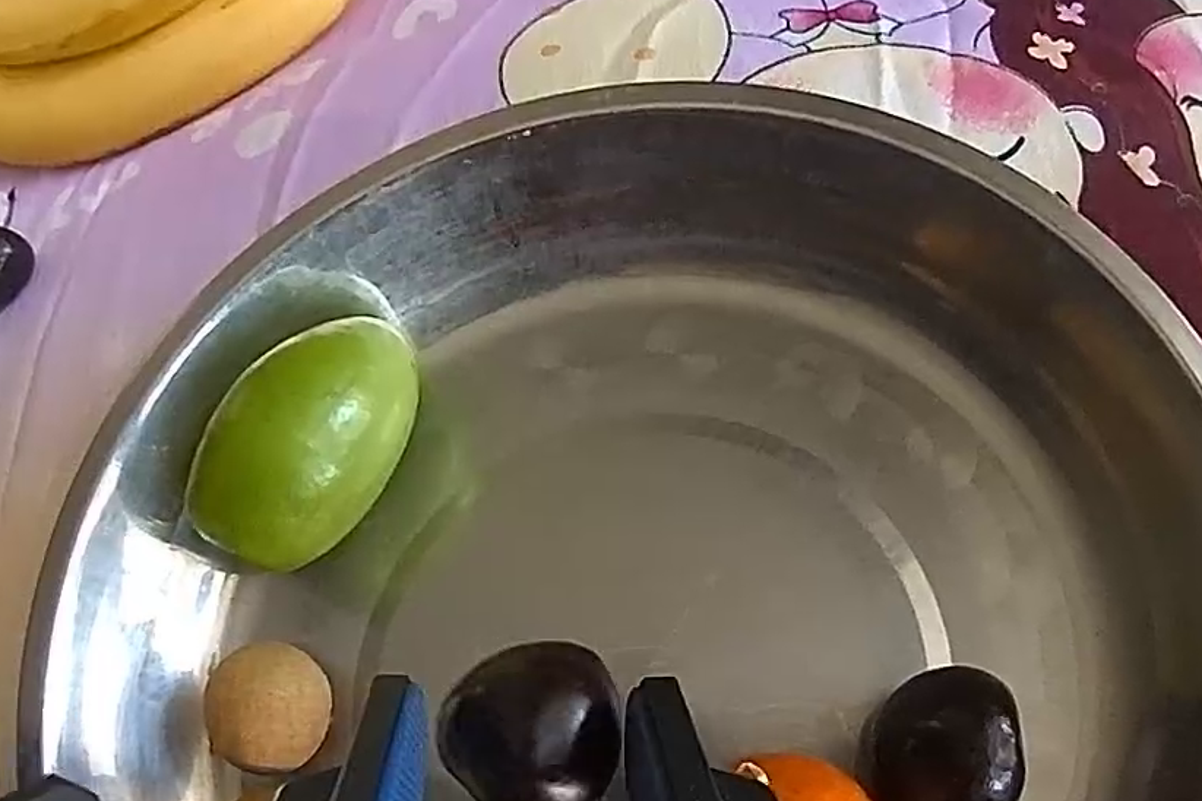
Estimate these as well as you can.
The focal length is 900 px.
<question>If a tape measure were stretched from the dark plum to the green fruit seen at (304, 442), which way would it unroll in the image, left or right?</question>
<answer>left</answer>
<question>In a NumPy image array indexed as img[row, col] with row 0 at the top, is the row index of the dark plum larger than that of the green fruit seen at (304, 442)?</question>
<answer>yes</answer>
<question>To centre the dark plum, which direction would be counterproductive to pan, right or left?</question>
<answer>left</answer>
<question>To put the green fruit seen at (304, 442) at the image centre by turning the camera, should the camera turn right or left?</question>
<answer>left</answer>
